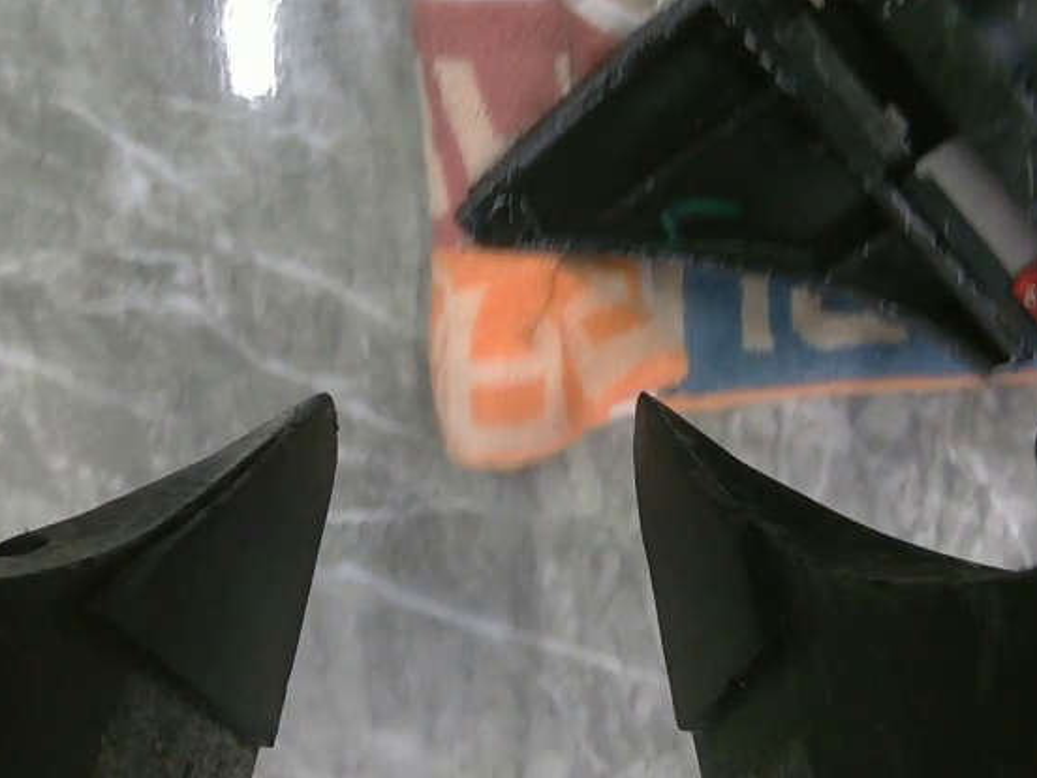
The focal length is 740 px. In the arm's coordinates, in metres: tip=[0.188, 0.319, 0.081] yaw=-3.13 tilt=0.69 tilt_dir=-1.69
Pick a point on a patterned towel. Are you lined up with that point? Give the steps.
Patterned towel: pixel (549, 342)
Spot straight below the gripper: (472, 373)
Error right in the picture ≈ 0.020 m
Error up in the picture ≈ 0.006 m
Picture right, in the arm's axes = (cos(yaw), sin(yaw)) = (cos(-3.13), sin(-3.13)) = (-1.000, -0.012)
Picture up, in the arm's axes = (-sin(yaw), cos(yaw)) = (0.012, -1.000)
Move = error right · picture right + error up · picture up = 0.020 · (-1.000, -0.012) + 0.006 · (0.012, -1.000) = (-0.020, -0.006) m
Target = tip + move = (0.188, 0.319) + (-0.020, -0.006) = (0.168, 0.313) m
Distance to move = √((-0.020)² + (-0.006)²) = 0.021 m
Lined up (within 0.02 m)? 0.021 ≥ 0.02, so no
